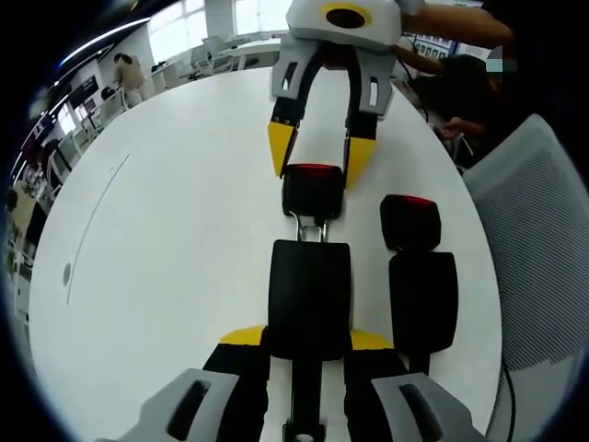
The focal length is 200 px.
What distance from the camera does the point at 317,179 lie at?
0.156 meters

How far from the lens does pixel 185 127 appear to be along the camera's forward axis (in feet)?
0.817

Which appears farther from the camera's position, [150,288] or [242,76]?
[242,76]

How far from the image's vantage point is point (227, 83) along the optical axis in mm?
351

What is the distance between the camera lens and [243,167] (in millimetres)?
195

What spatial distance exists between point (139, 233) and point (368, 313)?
236mm

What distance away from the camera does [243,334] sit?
0.296ft

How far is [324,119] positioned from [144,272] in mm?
292

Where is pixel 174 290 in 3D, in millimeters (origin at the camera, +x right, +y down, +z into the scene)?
(-109, 47, 134)

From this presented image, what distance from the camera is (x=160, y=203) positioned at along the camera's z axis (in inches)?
6.89

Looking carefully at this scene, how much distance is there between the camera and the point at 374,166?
198mm

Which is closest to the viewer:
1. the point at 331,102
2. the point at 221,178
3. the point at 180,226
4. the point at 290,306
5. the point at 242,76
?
the point at 290,306

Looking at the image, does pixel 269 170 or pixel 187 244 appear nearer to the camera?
pixel 187 244

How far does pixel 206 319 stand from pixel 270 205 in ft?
0.363

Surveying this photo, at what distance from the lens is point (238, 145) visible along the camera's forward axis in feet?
0.702

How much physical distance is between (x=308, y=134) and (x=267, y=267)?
0.173 meters

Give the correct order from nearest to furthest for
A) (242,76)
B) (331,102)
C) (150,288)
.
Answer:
(150,288), (331,102), (242,76)

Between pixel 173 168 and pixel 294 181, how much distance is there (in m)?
0.171

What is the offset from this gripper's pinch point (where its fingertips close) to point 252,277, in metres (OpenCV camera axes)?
(-0.042, -0.026, 0.026)

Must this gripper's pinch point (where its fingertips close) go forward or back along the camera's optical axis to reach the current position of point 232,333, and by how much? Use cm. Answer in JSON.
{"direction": "back", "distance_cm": 2.5}

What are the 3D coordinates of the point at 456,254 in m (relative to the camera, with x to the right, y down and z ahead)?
(0.152, 0.019, 0.150)

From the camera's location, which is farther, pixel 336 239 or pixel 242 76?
pixel 242 76

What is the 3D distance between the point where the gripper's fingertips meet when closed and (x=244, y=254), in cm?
7.5

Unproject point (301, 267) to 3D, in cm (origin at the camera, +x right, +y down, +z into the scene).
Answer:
(-0.1, 1.8, 10.9)

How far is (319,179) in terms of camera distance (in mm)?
156

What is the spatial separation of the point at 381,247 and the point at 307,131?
0.172m

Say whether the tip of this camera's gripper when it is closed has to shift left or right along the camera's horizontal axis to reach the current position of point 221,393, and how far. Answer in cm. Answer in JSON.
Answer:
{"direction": "left", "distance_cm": 3.1}
